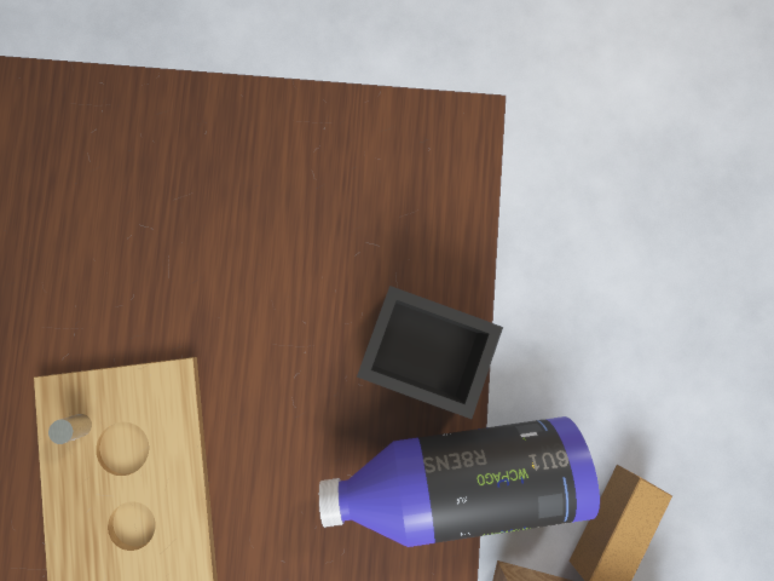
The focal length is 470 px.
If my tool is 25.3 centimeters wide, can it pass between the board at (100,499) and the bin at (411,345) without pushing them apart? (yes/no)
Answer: no
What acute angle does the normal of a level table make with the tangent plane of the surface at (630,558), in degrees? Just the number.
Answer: 90
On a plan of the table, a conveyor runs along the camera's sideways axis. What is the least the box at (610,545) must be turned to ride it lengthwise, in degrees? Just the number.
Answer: 61
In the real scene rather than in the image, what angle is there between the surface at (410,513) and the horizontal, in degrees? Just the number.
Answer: 5
